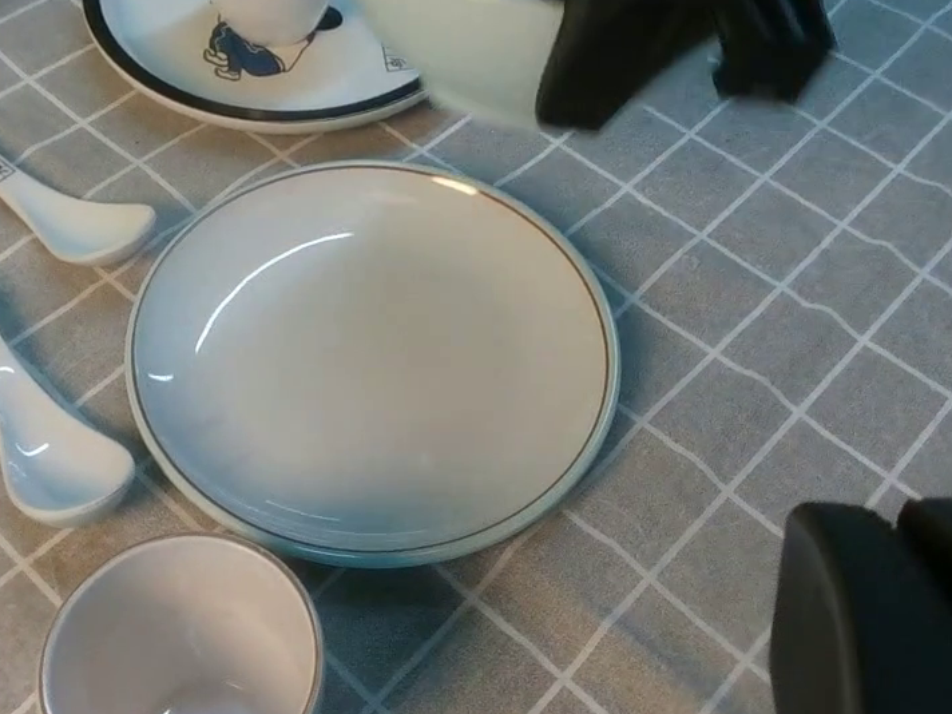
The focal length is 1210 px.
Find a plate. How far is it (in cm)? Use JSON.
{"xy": [375, 329], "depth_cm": 46.8}
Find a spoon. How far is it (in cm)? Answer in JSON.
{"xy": [66, 460], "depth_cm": 43.0}
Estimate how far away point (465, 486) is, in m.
0.423
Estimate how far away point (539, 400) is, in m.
0.446
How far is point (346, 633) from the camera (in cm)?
39.9
